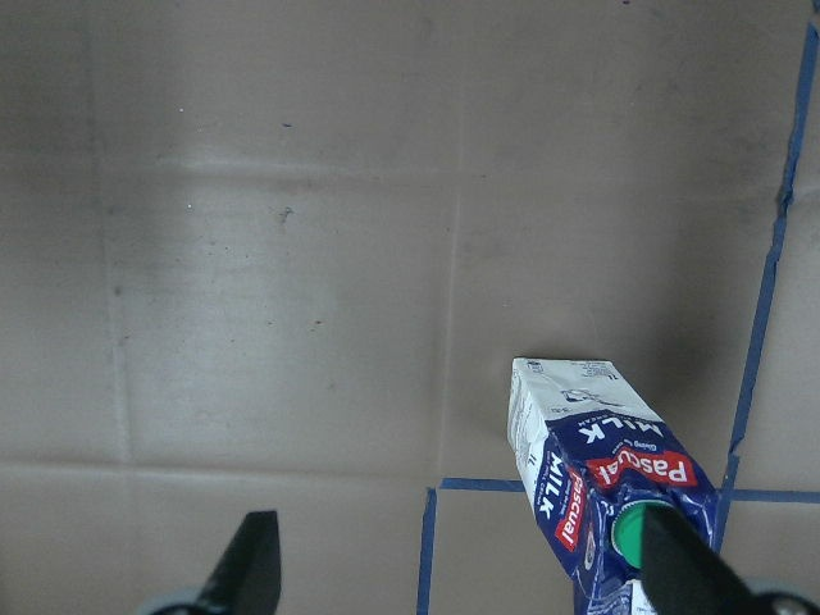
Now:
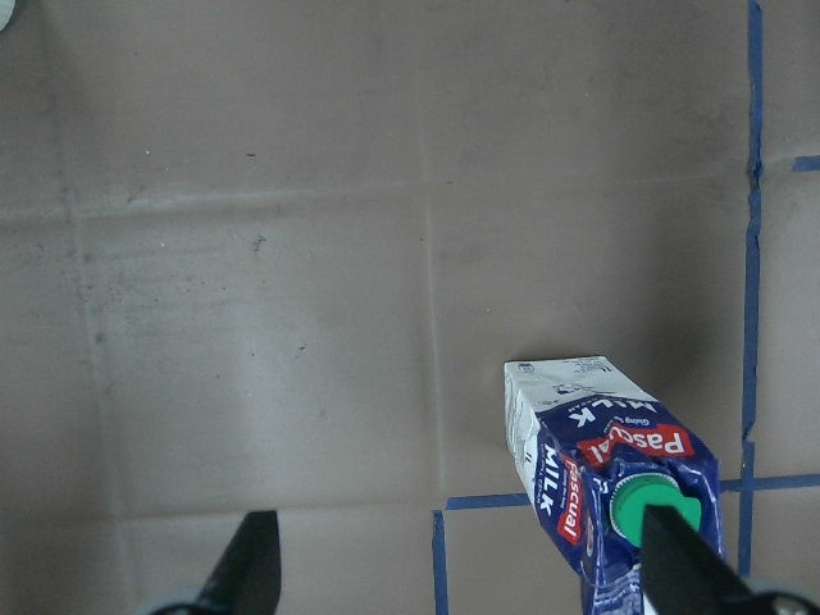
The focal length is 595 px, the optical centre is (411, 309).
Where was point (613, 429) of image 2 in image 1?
[622, 453]
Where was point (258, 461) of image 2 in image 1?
[264, 425]
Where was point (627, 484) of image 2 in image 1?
[631, 509]
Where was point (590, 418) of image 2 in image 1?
[599, 435]
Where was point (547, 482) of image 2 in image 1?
[549, 487]
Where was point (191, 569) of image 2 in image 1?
[190, 518]
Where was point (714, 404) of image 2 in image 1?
[708, 417]
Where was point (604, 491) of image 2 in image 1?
[609, 513]
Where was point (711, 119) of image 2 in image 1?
[751, 143]
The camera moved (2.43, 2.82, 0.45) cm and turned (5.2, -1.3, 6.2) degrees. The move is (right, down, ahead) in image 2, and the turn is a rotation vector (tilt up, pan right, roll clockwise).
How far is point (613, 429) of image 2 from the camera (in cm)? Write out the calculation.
In image 1: (622, 453)
Lens distortion: small
With the camera's turn undone = (622, 453) rotated by (-5.2, 1.3, -6.2) degrees = (661, 488)
Disparity in y = 488 - 429 = 59 px
Pixels from centre = 488 - 309 = 179 px
Depth = (focal length * move down - pixels from centre * move ahead) / disparity = (595 * 2.82 - 179 * 0.45) / 59 = (1677.9 - 80.55) / 59 = 1597.35 / 59 = 27.1 cm
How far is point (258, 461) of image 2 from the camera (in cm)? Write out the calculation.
In image 1: (264, 425)
Lens distortion: small
With the camera's turn undone = (264, 425) rotated by (-5.2, 1.3, -6.2) degrees = (292, 496)
Disparity in y = 496 - 461 = 35 px
Pixels from centre = 496 - 309 = 187 px
Depth = (focal length * move down - pixels from centre * move ahead) / disparity = (595 * 2.82 - 187 * 0.45) / 35 = (1677.9 - 84.15) / 35 = 1593.75 / 35 = 45.5 cm
